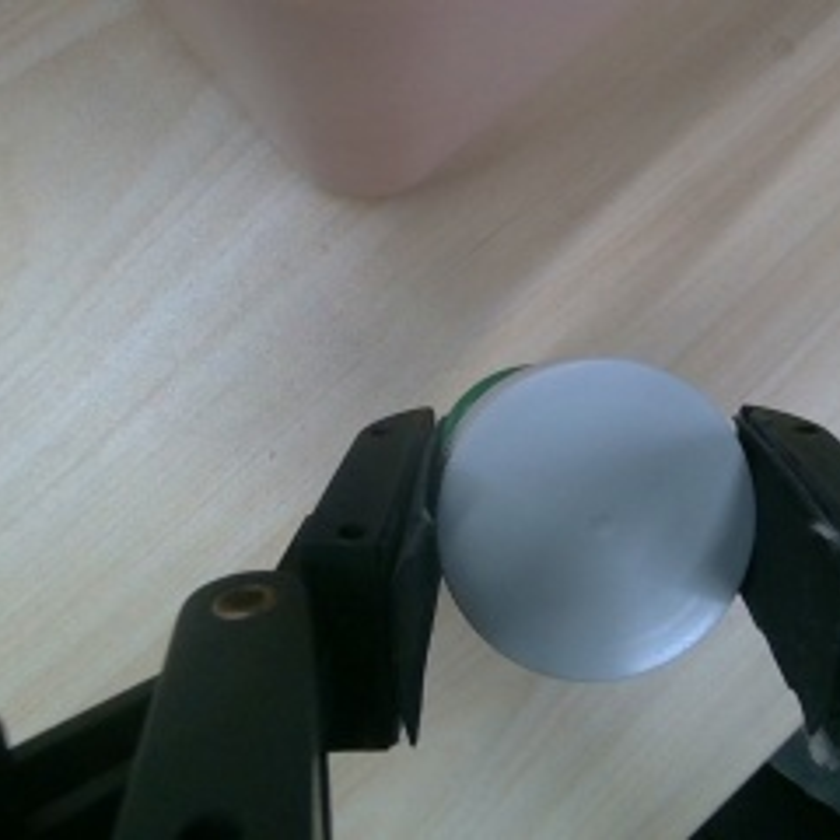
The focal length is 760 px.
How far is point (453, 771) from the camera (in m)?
0.207
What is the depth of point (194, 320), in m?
0.185
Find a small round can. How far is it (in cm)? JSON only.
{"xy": [589, 516], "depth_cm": 8.1}
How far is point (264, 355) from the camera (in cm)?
18.8
